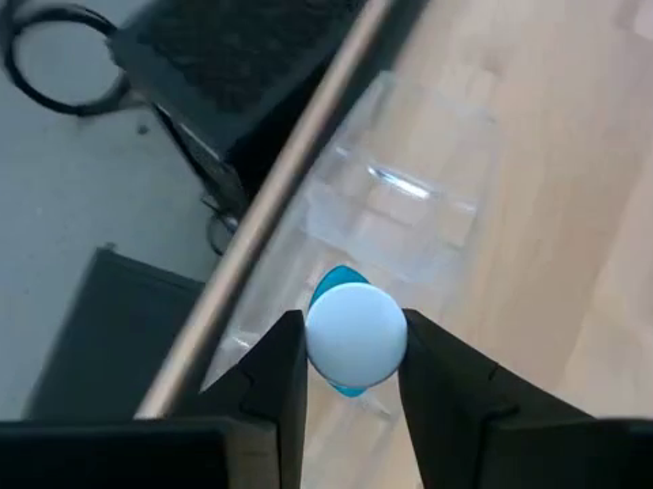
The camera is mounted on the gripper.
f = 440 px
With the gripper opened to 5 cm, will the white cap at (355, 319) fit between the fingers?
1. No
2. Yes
2. Yes
